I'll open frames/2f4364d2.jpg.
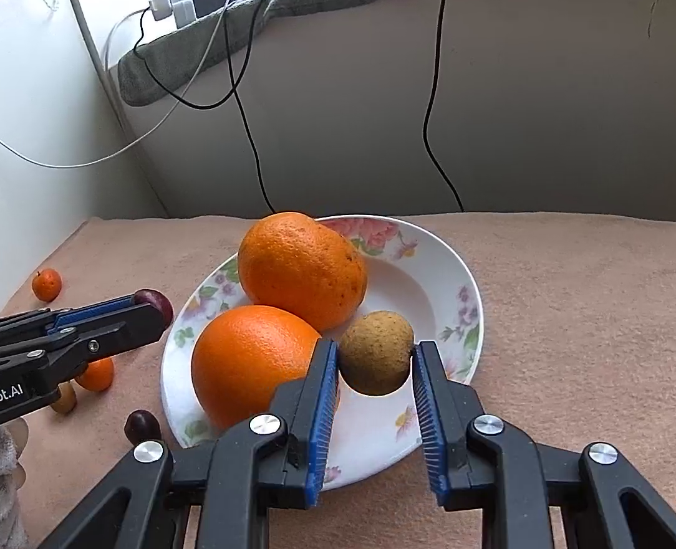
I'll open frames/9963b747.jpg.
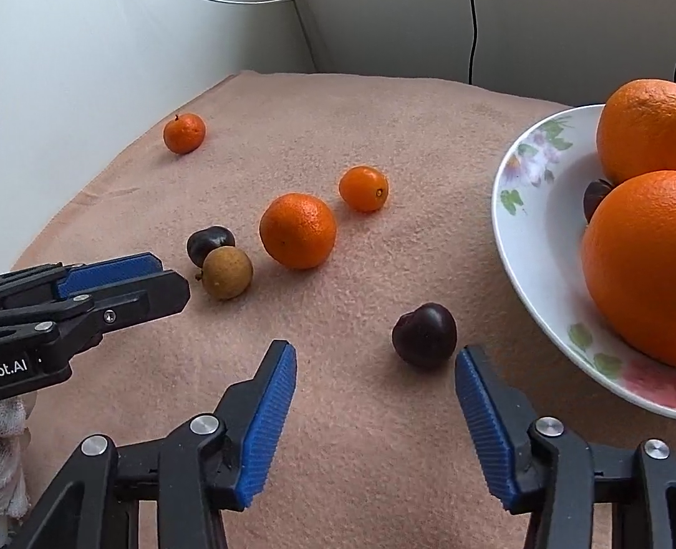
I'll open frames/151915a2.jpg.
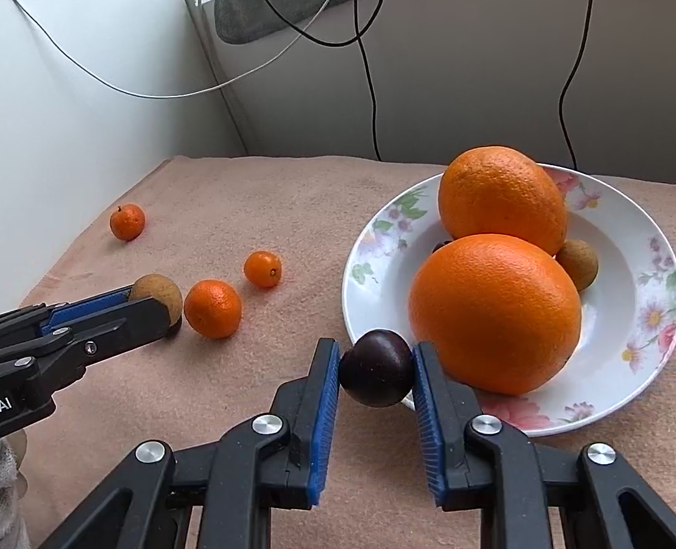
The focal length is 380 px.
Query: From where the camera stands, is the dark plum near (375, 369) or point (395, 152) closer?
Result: the dark plum near (375, 369)
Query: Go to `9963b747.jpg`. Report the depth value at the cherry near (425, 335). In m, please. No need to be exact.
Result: ~0.13 meters
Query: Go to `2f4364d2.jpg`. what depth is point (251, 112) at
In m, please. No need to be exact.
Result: ~0.43 meters
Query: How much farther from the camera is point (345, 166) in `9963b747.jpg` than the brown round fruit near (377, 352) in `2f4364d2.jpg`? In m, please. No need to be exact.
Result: 0.12 meters
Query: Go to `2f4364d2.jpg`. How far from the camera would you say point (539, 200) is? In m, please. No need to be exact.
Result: ~0.38 meters
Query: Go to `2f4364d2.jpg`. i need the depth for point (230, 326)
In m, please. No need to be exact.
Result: ~0.16 meters
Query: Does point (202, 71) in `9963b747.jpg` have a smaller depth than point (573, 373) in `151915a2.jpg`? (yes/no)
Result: no
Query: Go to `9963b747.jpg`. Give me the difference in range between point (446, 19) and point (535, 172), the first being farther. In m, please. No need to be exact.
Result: ~0.19 meters
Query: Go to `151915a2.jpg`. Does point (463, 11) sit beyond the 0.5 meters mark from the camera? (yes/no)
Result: no
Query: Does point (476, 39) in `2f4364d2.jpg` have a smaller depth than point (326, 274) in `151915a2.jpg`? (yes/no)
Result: no
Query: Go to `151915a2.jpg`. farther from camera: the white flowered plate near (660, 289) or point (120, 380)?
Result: point (120, 380)
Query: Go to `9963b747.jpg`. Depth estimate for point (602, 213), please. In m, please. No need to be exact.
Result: ~0.11 meters
